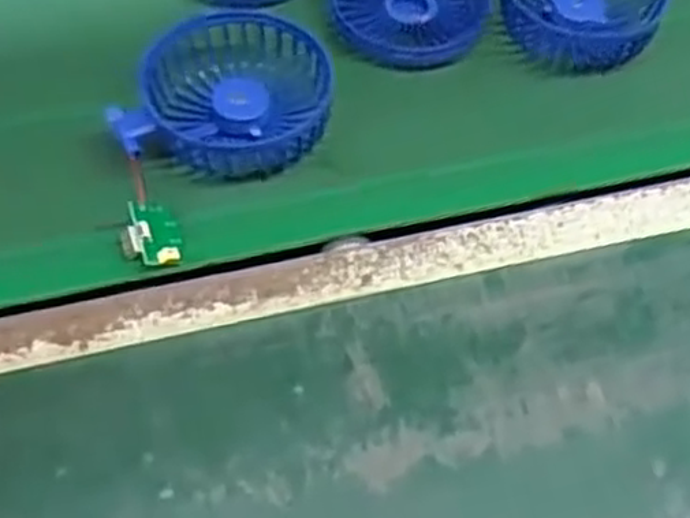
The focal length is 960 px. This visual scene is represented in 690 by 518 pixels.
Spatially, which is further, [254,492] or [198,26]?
[198,26]

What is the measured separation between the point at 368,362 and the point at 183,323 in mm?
80

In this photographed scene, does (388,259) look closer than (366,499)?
No

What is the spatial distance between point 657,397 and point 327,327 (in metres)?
0.140

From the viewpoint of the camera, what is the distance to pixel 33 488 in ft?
1.189

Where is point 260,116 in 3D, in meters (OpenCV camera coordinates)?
(-0.040, -0.067, 0.458)

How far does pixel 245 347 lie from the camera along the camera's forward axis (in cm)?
40.0

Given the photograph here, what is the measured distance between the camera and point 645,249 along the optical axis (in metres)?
0.425

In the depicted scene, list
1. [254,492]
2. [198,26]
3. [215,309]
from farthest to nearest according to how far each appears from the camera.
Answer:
[198,26] → [215,309] → [254,492]

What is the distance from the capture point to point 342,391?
389 millimetres

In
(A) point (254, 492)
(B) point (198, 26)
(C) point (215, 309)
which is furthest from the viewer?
(B) point (198, 26)

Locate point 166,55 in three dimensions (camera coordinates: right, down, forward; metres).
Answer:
(-0.084, -0.096, 0.461)

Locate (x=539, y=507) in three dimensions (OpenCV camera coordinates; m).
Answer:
(0.074, 0.095, 0.364)

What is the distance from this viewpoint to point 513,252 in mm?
432

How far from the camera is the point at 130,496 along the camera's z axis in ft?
1.188

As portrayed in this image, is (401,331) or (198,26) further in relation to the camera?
(198,26)

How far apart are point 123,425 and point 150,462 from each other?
1.9cm

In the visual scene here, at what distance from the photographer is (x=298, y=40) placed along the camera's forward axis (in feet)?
1.540

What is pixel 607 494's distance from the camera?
1.200 ft

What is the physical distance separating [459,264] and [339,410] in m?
0.090

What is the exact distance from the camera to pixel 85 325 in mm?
408

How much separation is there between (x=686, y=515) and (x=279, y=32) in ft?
0.943

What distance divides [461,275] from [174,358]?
0.411 feet
